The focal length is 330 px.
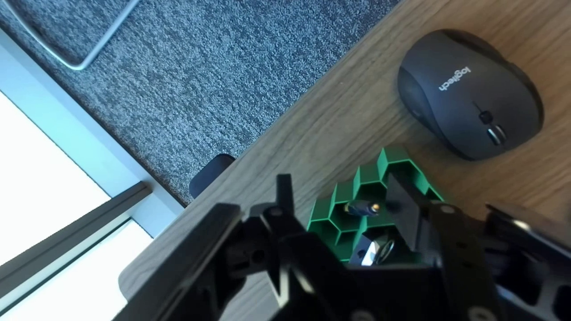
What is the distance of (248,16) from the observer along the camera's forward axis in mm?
982

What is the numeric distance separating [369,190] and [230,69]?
2.881 feet

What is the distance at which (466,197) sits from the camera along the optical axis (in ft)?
0.878

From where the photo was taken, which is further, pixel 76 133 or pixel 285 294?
pixel 76 133

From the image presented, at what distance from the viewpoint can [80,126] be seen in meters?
1.170

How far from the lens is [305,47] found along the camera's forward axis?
0.965 m

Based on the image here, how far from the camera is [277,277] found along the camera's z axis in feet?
0.394

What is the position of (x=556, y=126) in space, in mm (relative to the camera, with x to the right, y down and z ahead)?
(199, -24, 239)

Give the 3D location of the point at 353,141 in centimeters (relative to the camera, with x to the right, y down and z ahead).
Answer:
(5.9, -1.6, 27.6)

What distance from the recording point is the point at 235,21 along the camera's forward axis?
994 millimetres

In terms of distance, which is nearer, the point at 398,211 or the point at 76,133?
the point at 398,211

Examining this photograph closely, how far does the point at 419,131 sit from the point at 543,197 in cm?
10.7

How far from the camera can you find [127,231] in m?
1.250

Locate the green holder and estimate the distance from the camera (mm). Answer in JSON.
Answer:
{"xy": [369, 174], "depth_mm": 255}

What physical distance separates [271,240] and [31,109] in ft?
4.646

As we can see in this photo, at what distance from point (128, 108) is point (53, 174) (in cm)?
33.4

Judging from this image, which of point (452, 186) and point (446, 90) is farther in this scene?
point (452, 186)

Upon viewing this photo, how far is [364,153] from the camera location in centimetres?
27.7
